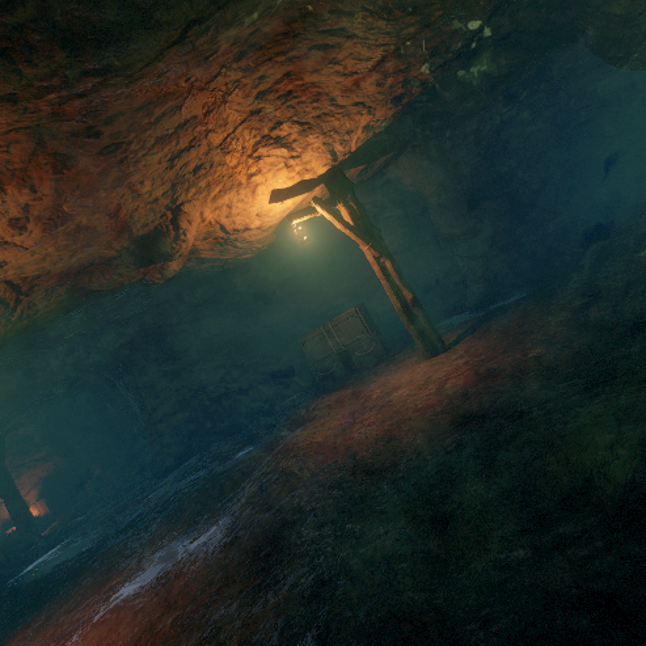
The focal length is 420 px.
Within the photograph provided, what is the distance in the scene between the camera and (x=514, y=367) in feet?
20.9

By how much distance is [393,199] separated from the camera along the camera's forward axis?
1364 centimetres

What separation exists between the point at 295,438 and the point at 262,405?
22.8ft

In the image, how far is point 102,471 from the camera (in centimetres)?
1986

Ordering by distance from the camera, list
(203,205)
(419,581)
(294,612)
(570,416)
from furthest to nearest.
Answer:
(203,205) → (570,416) → (294,612) → (419,581)

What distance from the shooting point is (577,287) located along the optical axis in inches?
339

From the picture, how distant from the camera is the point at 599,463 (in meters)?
3.35

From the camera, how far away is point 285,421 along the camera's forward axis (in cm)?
1137

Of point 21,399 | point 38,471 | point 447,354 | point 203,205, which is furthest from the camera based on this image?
point 38,471

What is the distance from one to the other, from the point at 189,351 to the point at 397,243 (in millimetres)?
8586

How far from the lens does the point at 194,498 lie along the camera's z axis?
330 inches

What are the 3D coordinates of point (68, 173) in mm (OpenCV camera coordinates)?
(-3478, -2044, 5423)

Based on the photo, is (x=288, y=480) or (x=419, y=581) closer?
(x=419, y=581)

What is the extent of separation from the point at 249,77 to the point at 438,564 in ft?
19.9

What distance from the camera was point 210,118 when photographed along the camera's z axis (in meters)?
6.06

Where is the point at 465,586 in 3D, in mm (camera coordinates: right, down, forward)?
(936, 1726, 2984)

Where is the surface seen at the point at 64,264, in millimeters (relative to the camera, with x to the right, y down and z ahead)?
(-4599, -1058, 7196)

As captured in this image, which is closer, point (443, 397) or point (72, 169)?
point (72, 169)

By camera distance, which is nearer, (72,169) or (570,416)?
(570,416)

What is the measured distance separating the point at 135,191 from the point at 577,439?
669 centimetres

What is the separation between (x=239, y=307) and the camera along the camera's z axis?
638 inches

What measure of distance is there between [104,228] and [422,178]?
8737mm

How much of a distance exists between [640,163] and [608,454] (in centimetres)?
1702
